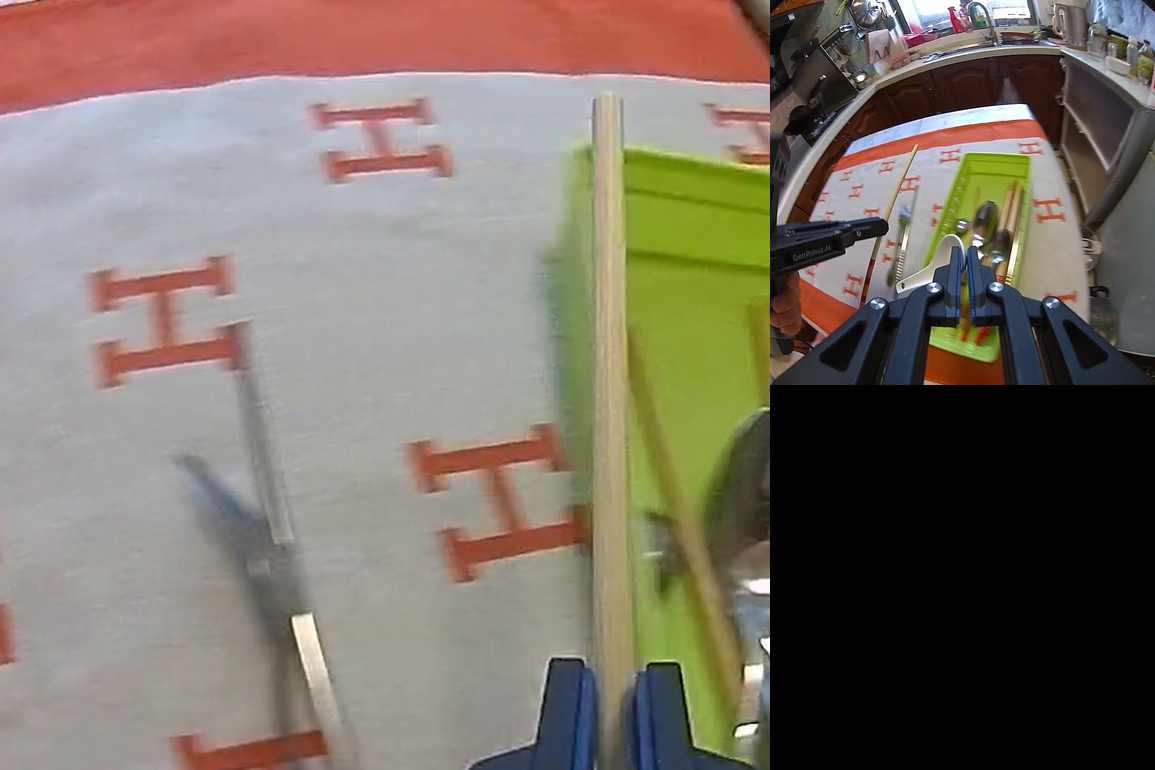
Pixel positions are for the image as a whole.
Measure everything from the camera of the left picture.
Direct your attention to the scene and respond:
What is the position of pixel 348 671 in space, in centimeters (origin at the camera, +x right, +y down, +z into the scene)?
(-1.2, 7.6, 22.4)

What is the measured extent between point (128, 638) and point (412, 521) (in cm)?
8.8

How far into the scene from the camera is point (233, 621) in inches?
8.97

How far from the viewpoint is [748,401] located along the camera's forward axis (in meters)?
0.28

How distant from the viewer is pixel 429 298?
286mm

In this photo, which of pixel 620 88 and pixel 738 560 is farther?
pixel 620 88

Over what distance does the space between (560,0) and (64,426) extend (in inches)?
11.64

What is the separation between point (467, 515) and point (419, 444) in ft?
0.09

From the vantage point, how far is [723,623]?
0.23 meters

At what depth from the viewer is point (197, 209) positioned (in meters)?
0.29

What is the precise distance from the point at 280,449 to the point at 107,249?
97 mm

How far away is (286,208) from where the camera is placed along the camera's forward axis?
0.30m

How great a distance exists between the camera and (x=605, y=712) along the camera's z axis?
0.11 meters

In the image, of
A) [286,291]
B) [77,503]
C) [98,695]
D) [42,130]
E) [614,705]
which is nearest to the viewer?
[614,705]

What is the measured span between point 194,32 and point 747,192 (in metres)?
0.24

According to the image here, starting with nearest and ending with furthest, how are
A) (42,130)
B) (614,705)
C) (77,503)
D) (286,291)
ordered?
(614,705)
(77,503)
(286,291)
(42,130)

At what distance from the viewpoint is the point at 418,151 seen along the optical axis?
31.9 cm

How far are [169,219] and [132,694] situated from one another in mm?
157

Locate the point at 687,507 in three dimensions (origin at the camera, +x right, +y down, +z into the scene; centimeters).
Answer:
(9.2, 3.7, 25.1)

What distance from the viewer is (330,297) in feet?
0.93

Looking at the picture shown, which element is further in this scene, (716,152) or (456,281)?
(716,152)

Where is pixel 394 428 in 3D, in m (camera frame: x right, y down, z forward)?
(0.003, 0.013, 0.261)

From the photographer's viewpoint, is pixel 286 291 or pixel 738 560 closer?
pixel 738 560
